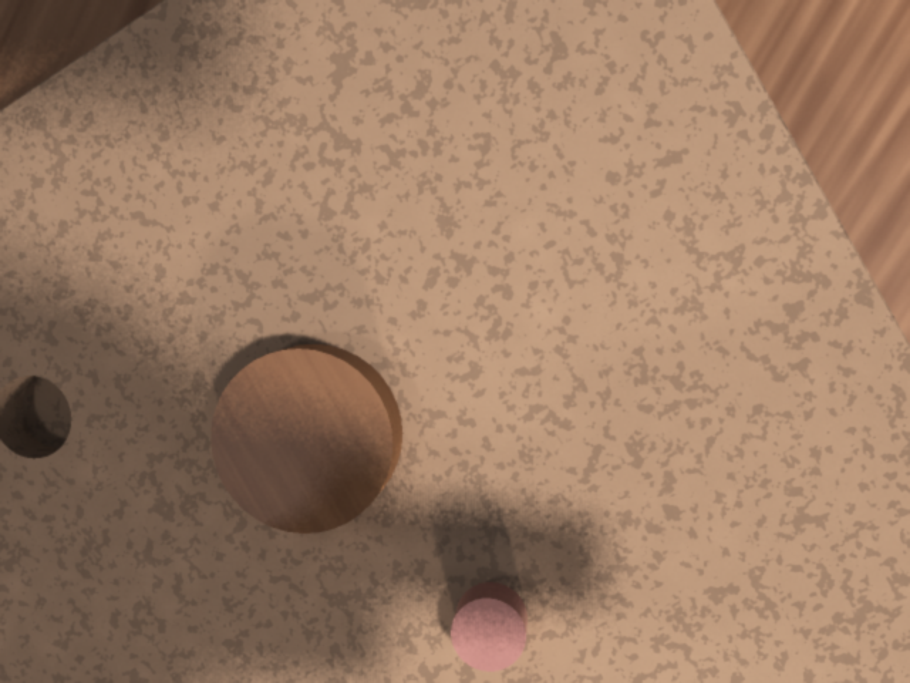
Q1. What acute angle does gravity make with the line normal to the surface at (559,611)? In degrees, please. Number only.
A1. 0

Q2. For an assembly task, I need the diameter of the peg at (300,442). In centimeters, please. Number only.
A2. 3.4

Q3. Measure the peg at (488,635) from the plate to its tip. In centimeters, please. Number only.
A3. 0.8

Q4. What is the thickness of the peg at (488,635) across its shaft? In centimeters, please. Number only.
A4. 1.4

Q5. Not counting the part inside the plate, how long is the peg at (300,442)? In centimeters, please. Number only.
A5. 1.0

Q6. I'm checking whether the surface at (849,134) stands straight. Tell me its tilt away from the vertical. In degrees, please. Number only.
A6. 90

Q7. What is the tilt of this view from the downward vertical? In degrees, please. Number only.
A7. 8

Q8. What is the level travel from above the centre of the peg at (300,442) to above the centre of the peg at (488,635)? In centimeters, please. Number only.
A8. 4.9

